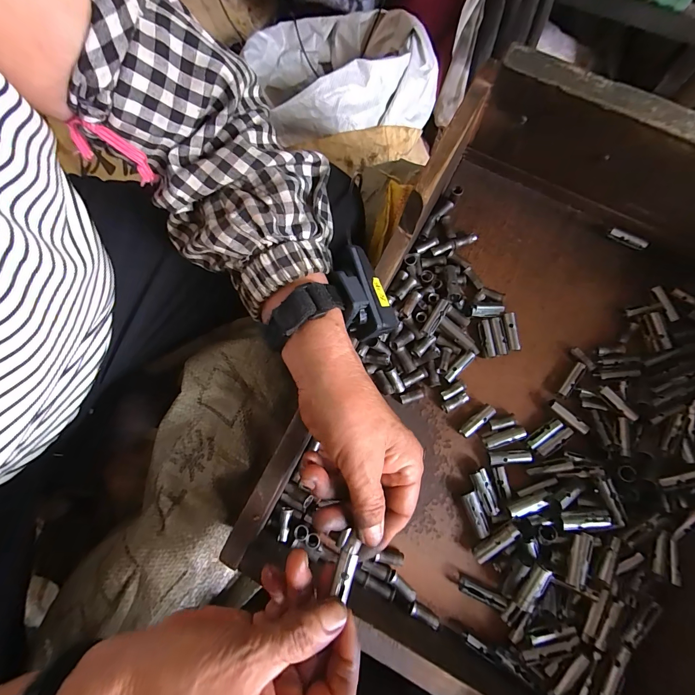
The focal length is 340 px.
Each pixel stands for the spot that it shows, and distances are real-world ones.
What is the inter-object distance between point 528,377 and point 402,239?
0.582 feet

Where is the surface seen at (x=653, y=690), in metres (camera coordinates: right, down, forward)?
(0.235, 0.264, 0.263)

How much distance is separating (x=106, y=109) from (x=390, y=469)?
27.7cm

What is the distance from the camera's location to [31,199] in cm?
20.6

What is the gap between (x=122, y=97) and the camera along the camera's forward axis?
201 mm

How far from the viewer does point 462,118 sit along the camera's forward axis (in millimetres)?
285

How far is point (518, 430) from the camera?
1.009 ft

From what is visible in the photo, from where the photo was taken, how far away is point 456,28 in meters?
0.64

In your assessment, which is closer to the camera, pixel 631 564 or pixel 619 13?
pixel 631 564

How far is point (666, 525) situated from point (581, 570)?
0.271 ft

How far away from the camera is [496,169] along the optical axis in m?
0.37

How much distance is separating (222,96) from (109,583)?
1.282 feet

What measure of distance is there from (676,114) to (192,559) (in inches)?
20.37

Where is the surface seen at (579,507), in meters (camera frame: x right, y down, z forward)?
(0.189, 0.131, 0.280)

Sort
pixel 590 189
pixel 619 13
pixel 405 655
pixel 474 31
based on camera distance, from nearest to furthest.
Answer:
pixel 405 655, pixel 590 189, pixel 619 13, pixel 474 31

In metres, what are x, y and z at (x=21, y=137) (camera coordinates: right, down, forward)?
(-0.178, -0.115, 0.188)

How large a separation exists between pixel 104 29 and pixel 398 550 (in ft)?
1.31

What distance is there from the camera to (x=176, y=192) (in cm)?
23.8

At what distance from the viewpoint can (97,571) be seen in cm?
30.5

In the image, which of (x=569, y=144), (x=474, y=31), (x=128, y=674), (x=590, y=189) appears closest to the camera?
(x=128, y=674)

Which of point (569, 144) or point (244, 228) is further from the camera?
point (569, 144)

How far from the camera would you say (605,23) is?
571mm

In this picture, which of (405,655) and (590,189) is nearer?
(405,655)
